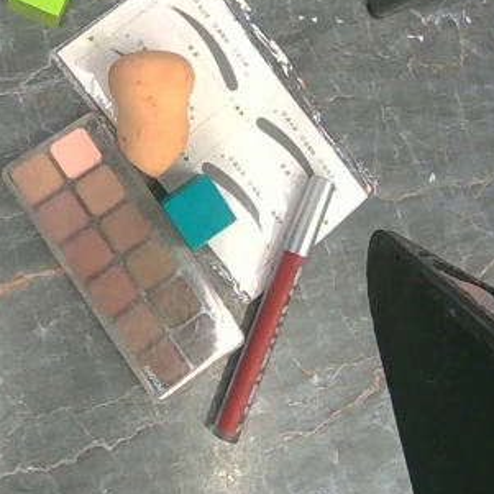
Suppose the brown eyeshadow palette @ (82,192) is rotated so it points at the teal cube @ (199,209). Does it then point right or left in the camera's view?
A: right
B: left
A: right
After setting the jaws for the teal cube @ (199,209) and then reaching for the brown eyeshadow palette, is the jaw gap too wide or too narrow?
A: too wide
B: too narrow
B: too narrow
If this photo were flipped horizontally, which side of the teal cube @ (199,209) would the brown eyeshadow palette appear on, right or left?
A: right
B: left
A: right
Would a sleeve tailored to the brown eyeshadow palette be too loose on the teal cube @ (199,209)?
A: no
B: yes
B: yes
